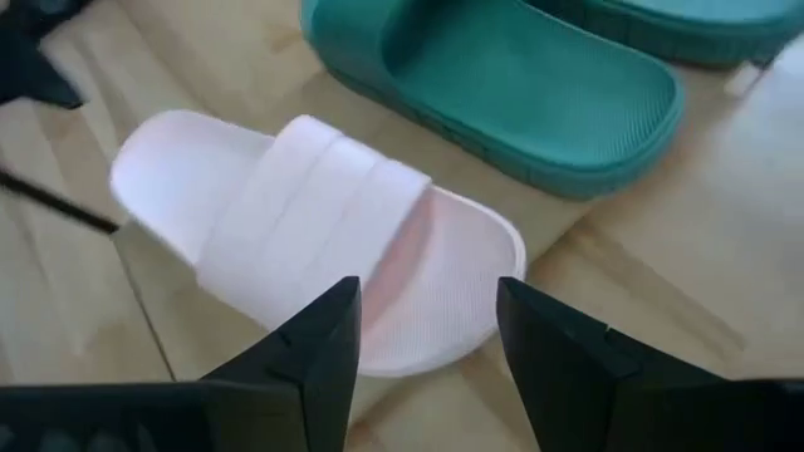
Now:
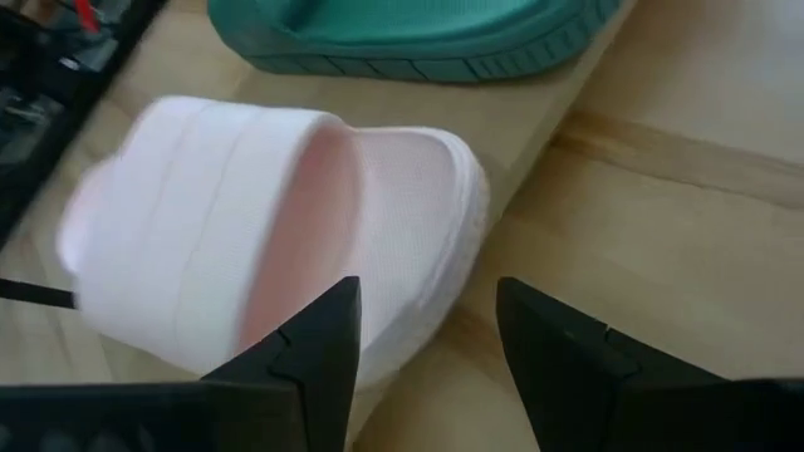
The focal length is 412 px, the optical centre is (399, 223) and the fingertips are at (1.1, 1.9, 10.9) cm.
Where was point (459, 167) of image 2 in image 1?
[518, 258]
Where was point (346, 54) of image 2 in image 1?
[436, 119]
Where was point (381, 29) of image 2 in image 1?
[474, 119]
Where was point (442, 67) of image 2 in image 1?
[507, 162]
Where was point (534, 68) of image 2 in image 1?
[569, 193]
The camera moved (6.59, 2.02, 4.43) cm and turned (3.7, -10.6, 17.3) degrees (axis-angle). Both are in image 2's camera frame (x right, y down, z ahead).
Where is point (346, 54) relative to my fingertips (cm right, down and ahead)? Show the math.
In image 1: (436, 119)
Lens distortion: small
Corrected for the turn = (436, 119) rotated by (-3.7, 10.6, -17.3) degrees = (483, 126)
Disparity in x = 483 - 346 = 137 px
Pixels from centre = 483 - 399 = 84 px
Depth = (focal length * move right - pixels from centre * move ahead) / disparity = (412 * 6.59 - 84 * 4.43) / 137 = (2715.08 - 372.12) / 137 = 2342.96 / 137 = 17.1 cm
Right of the camera = (x - centre x) * depth / focal length = (346 - 399) * 17.1 / 412 = -2.2 cm
Down from the camera = (y - centre y) * depth / focal length = (54 - 223) * 17.1 / 412 = -7.0 cm
Offset = (right, down, depth) - fingertips = (-2.2, -7.0, 17.1) - (1.1, 1.9, 10.9) = (-3.3, -8.9, 6.2) cm
Is that point where the fingertips would close? no
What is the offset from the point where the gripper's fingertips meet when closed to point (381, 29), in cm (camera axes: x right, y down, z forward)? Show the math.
In image 1: (474, 119)
Lens distortion: small
Corrected for the turn = (474, 119) rotated by (-3.7, 10.6, -17.3) degrees = (521, 113)
Disparity in x = 521 - 381 = 140 px
Pixels from centre = 521 - 399 = 122 px
Depth = (focal length * move right - pixels from centre * move ahead) / disparity = (412 * 6.59 - 122 * 4.43) / 140 = (2715.08 - 540.46) / 140 = 2174.62 / 140 = 15.5 cm
Right of the camera = (x - centre x) * depth / focal length = (381 - 399) * 15.5 / 412 = -0.7 cm
Down from the camera = (y - centre y) * depth / focal length = (29 - 223) * 15.5 / 412 = -7.3 cm
Offset = (right, down, depth) - fingertips = (-0.7, -7.3, 15.5) - (1.1, 1.9, 10.9) = (-1.8, -9.2, 4.6) cm
Is that point where the fingertips would close? no
